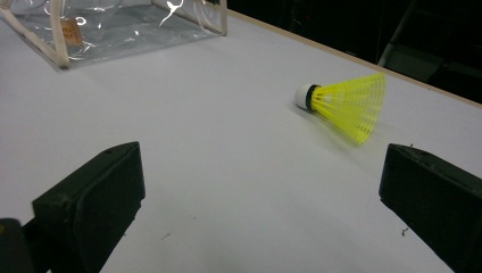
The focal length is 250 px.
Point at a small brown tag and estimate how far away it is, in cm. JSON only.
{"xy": [71, 30], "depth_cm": 27.9}
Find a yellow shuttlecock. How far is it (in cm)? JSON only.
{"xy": [347, 101], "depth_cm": 22.3}
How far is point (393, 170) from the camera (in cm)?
8.4
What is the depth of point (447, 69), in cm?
81.6
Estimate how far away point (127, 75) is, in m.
0.28
